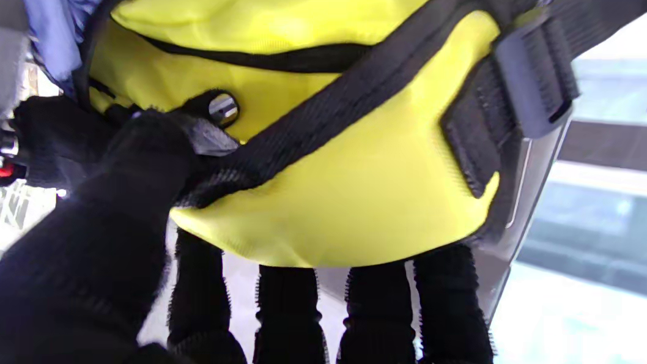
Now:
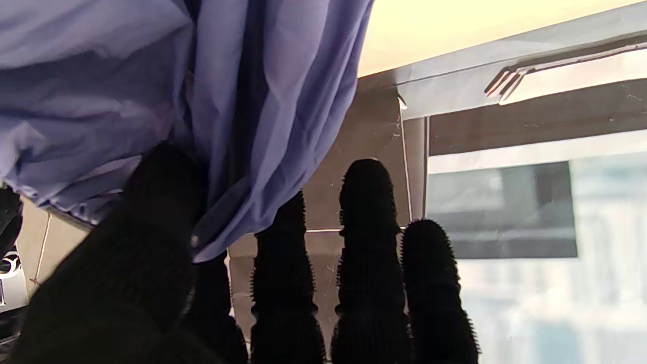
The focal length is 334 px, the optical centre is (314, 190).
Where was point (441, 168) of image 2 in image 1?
[565, 178]
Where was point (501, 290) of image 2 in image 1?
[589, 313]
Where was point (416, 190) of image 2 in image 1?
[528, 194]
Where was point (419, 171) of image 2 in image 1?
[539, 176]
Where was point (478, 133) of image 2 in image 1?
[623, 151]
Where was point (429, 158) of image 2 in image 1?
[555, 163]
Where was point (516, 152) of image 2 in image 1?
out of view
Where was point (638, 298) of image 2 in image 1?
out of view
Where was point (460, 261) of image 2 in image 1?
[554, 273]
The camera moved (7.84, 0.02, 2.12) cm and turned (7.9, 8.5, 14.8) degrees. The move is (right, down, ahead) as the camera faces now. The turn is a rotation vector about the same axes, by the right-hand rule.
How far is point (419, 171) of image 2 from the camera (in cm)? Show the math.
Same point in image 1: (539, 176)
Lens distortion: small
Without the rotation = (539, 176) rotated by (-7.9, -8.5, -14.8) degrees = (468, 175)
Disparity in x = 468 - 419 = 49 px
Pixels from centre = 468 - 314 = 154 px
Depth = (focal length × move right - pixels from centre × move ahead) / disparity = (334 × 7.84 - 154 × 2.12) / 49 = (2618.56 - 326.48) / 49 = 2292.08 / 49 = 46.8 cm
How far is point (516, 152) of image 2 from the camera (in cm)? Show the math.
Same point in image 1: out of view, so can't triangulate
Estimated depth ≈ 41.2 cm
